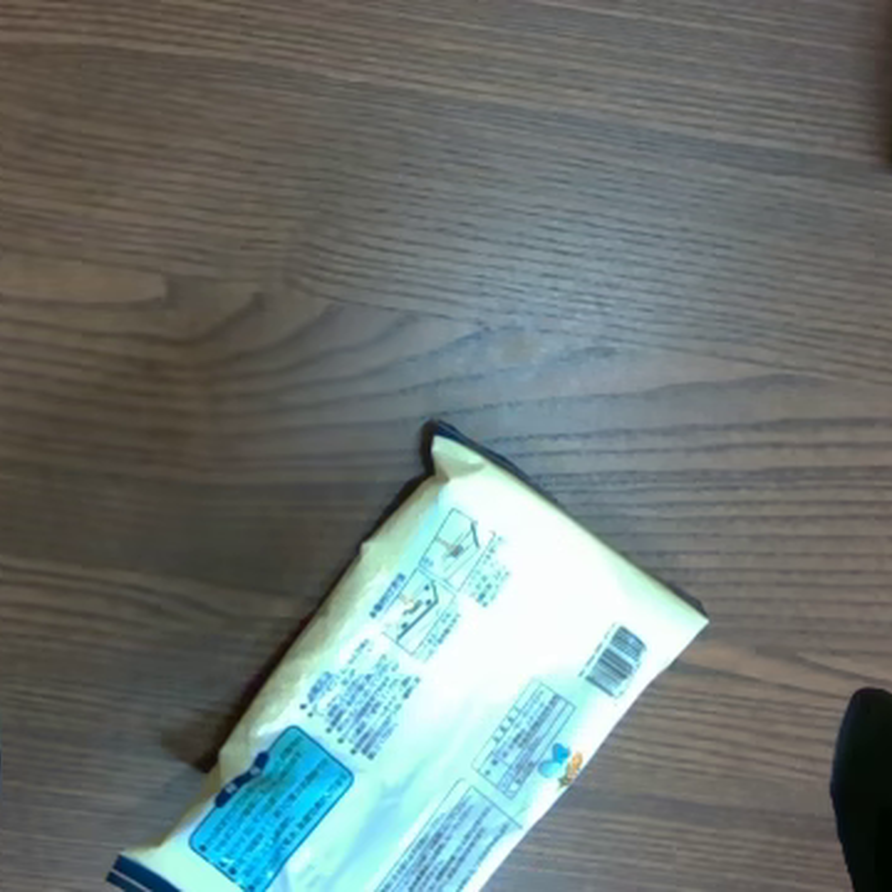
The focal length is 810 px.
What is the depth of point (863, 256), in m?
0.343
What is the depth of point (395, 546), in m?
0.330
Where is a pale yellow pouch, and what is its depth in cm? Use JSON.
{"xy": [489, 640], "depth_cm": 31.8}
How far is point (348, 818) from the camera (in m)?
0.299
